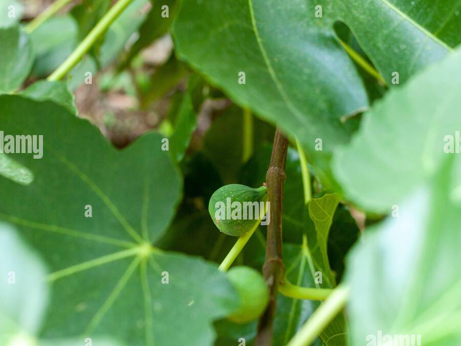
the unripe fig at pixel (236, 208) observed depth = 0.395 metres
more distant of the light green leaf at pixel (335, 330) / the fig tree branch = the light green leaf
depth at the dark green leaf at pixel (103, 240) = 0.348 metres
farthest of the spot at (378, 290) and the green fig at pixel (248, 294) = the green fig at pixel (248, 294)
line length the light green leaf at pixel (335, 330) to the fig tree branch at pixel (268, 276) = 0.093 metres
